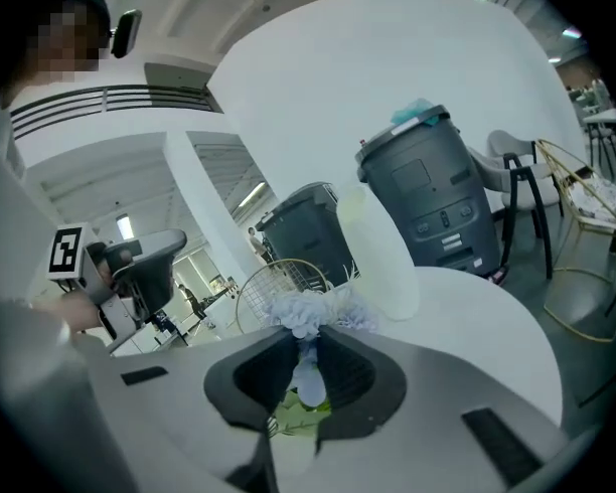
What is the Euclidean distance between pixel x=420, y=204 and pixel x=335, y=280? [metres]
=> 0.684
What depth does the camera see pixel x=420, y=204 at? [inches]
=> 24.9
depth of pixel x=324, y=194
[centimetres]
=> 101.2
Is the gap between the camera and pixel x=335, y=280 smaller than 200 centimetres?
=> Yes.
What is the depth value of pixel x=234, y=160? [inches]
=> 102.3
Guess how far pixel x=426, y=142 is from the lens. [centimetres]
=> 49.6
